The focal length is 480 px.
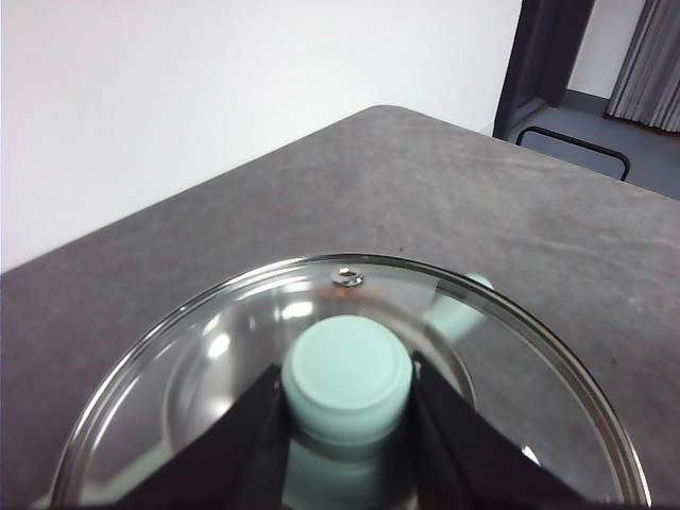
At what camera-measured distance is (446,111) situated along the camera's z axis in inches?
47.17

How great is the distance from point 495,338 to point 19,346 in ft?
1.420

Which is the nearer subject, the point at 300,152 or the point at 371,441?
the point at 371,441

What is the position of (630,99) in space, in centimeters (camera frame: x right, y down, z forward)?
(175.5, -97.2, 301.4)

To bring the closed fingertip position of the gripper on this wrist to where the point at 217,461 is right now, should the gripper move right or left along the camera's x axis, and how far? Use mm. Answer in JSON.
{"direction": "left", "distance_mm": 22}

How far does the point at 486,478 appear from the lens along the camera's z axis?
0.071 metres

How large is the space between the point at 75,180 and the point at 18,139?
0.073 m

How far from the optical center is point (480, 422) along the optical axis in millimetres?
86

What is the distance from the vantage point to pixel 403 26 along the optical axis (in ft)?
2.944

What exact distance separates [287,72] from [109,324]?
0.444 metres

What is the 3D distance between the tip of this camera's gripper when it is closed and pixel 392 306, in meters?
0.066

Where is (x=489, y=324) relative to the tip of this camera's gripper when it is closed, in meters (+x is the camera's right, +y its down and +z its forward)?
(0.052, -0.004, 0.057)

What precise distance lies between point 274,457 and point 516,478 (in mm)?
46

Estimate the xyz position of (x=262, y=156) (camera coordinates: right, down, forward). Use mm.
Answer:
(-130, -151, 738)

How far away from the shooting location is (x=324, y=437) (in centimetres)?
10.3

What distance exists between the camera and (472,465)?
74 millimetres

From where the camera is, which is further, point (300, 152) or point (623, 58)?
point (623, 58)

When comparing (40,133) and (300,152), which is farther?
(300,152)

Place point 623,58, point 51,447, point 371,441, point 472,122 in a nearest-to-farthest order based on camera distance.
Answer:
point 371,441 → point 51,447 → point 472,122 → point 623,58

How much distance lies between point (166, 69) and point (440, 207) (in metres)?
0.379

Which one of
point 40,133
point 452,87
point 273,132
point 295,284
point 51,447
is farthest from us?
point 452,87

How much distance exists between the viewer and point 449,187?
70.1 cm

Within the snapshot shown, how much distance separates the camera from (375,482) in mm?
108

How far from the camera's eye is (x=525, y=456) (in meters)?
0.075

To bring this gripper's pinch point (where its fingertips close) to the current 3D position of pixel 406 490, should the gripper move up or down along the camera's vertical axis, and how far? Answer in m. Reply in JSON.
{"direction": "down", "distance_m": 0.023}

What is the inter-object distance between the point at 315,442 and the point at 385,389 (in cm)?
1.9

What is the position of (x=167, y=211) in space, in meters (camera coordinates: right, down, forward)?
(-0.227, -0.055, 0.609)
